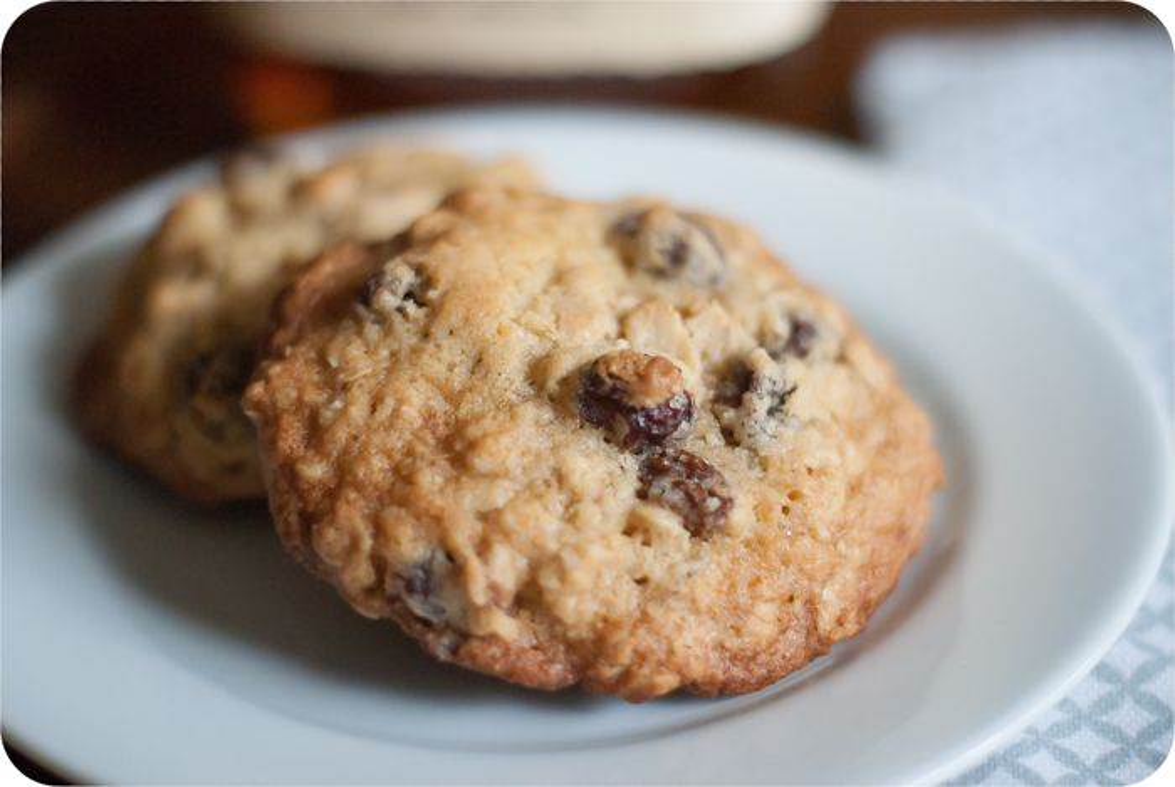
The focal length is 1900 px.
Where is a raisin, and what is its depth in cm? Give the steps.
Location: (635, 400)
Opposite edges: (583, 381), (692, 418)
Apparent size = √((692 − 583)² + (418 − 381)²) = 115 px
Real size ≈ 1.2 cm
Depth = focal length × real size ÷ apparent size = 1900 × 1.2 ÷ 115 = 19.8 cm
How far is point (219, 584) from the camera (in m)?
0.22
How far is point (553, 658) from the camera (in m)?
0.20
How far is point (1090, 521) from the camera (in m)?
0.22
